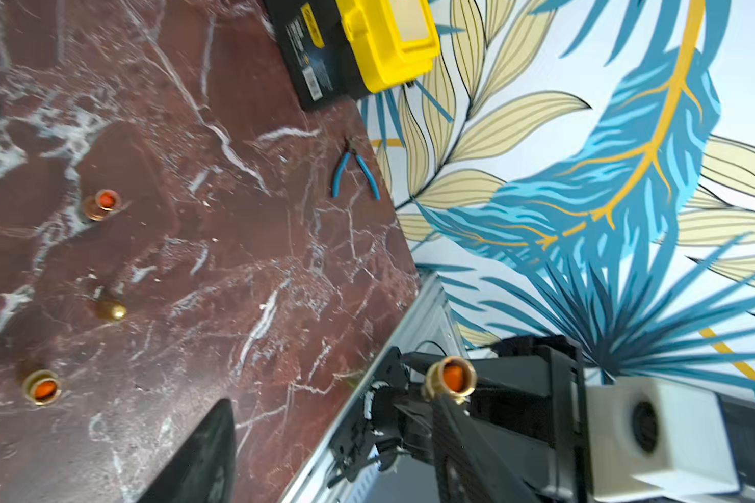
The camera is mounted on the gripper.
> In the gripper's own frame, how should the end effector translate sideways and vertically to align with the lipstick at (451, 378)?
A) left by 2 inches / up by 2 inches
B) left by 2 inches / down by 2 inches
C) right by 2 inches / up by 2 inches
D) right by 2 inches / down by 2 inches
D
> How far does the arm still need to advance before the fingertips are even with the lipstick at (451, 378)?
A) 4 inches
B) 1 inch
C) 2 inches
C
